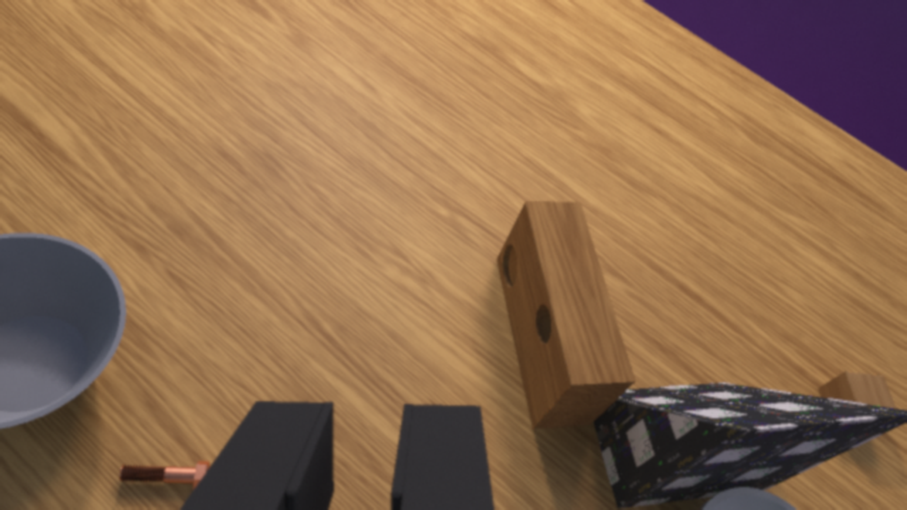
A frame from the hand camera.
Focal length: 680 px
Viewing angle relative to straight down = 37°
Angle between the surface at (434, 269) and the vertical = 90°
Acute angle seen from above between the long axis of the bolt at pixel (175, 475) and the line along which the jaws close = 2°
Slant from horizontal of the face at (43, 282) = 61°
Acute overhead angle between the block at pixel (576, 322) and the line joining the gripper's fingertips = 81°
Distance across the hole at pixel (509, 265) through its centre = 0.03 meters
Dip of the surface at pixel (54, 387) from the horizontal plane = 0°
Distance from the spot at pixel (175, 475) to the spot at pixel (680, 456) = 0.30 meters
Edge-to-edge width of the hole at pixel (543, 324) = 0.03 meters
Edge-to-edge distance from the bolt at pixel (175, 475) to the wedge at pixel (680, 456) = 0.27 meters
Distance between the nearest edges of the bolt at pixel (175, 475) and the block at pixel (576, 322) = 0.22 meters
